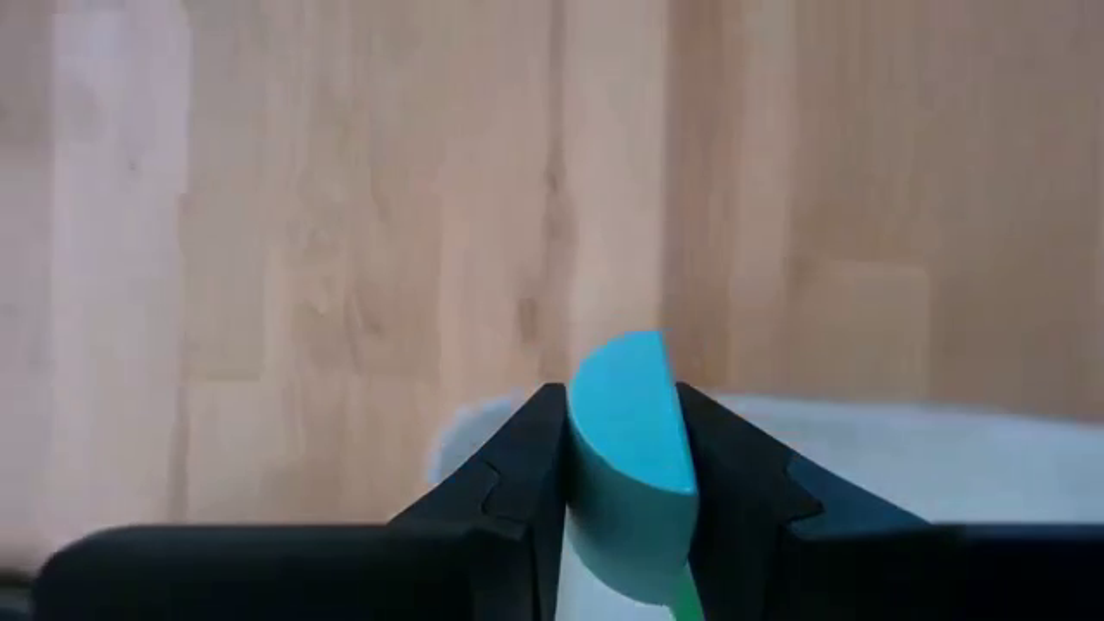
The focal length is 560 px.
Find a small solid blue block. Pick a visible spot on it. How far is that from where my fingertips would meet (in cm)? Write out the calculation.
Where the fingertips would meet: at (608, 414), depth ≈ 11.0 cm
Small solid blue block: at (633, 492), depth ≈ 7.8 cm
Forward = object depth - fingertip depth = 7.8 - 11.0 = -3.2 cm
Right of the fingertips ≈ 0.1 cm
Down from the fingertips ≈ 0.6 cm
Straight-line distance = √(forward² + right² + down²) = √((-3.2)² + 0.1² + 0.6²) = 3.3 cm
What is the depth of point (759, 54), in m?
0.20
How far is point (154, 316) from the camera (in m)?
0.28
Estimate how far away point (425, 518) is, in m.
0.06
